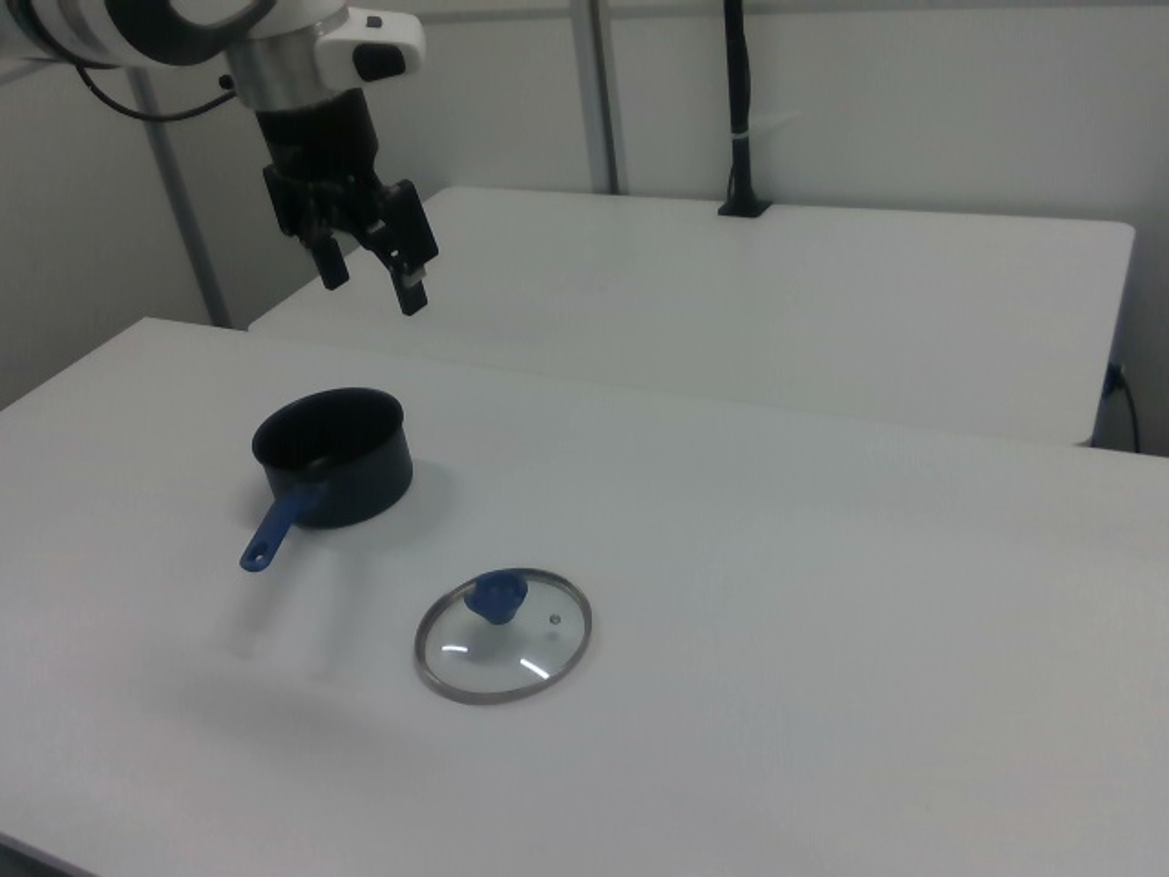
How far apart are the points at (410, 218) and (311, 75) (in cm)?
11.4
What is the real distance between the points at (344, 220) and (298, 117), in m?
0.079
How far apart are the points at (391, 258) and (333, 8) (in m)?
0.171
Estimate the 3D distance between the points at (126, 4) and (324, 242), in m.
0.280
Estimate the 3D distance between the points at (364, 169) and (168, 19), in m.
0.183
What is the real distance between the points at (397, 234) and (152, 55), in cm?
20.0
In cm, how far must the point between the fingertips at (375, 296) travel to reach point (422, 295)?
5.7
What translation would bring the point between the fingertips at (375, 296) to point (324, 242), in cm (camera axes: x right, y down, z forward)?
-4.0, -4.3, 0.2
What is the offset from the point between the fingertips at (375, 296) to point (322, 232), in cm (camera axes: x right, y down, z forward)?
-4.1, -5.0, -0.1
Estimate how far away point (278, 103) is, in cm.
72.6
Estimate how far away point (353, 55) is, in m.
0.721
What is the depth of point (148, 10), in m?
0.609
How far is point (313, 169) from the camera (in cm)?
76.0
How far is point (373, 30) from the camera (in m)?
0.727
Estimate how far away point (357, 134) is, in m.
0.764
